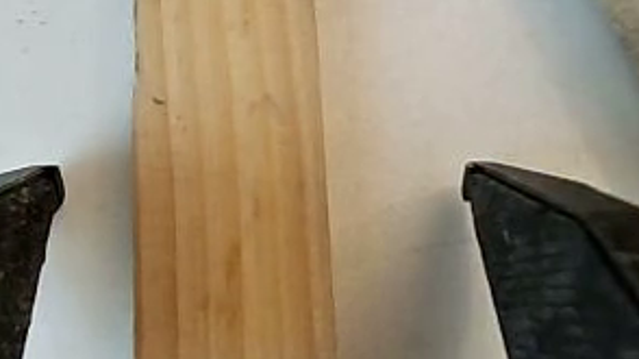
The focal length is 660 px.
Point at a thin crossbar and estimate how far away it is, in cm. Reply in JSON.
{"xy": [224, 122], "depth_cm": 9.3}
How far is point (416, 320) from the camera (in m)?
0.102
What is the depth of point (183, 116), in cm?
9.3
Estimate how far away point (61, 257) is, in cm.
10.3
